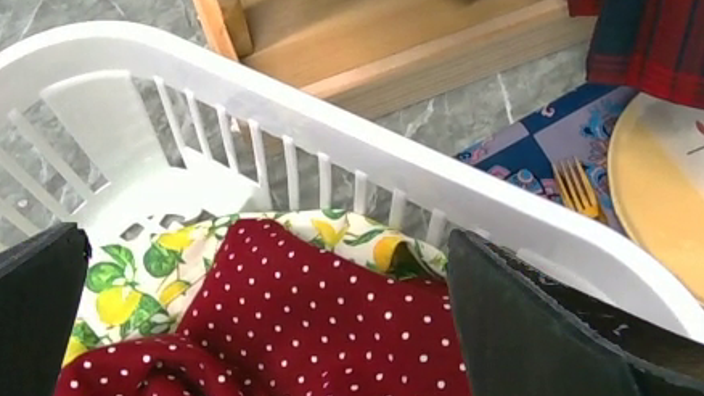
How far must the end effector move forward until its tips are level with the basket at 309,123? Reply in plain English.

The remaining forward travel before the fingers are even with the basket at 309,123 is 13.3 centimeters.

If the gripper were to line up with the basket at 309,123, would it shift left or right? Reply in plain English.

To bring the tool in line with the basket at 309,123, nudge it right.

